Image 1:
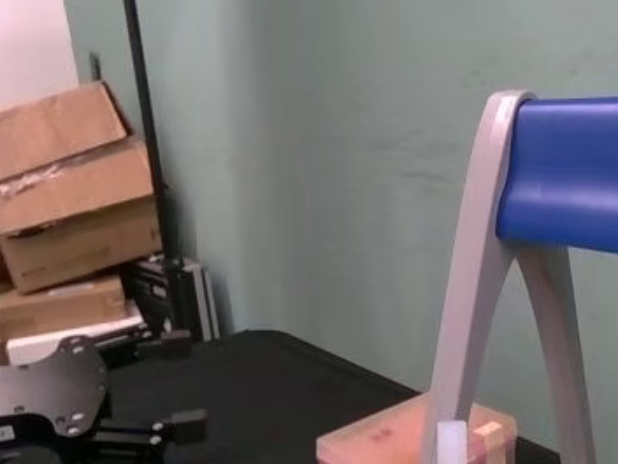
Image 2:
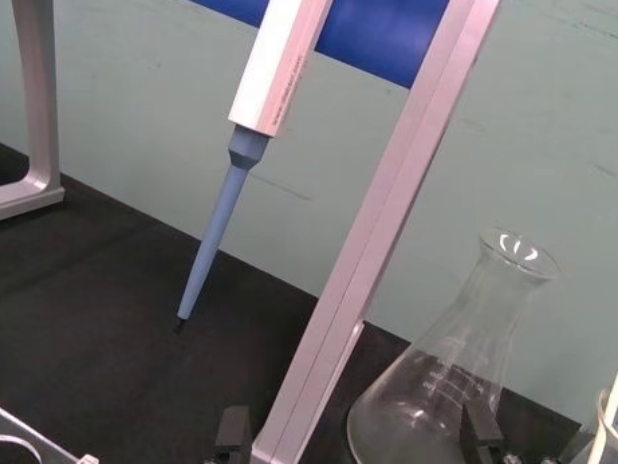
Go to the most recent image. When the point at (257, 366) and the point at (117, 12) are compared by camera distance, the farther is the point at (117, 12).
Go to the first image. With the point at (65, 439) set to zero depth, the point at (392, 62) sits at 65.6 centimeters.
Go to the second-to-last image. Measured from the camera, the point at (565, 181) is 30.7 centimeters away.
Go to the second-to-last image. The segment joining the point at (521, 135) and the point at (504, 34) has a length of 55.7 centimeters.
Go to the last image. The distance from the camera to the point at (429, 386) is 26.4 centimeters.
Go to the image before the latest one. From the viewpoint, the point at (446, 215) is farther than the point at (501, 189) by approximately 65.4 centimeters.
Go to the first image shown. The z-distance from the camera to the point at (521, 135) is 33.0 centimeters.
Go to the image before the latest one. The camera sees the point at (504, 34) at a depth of 83.4 centimeters.
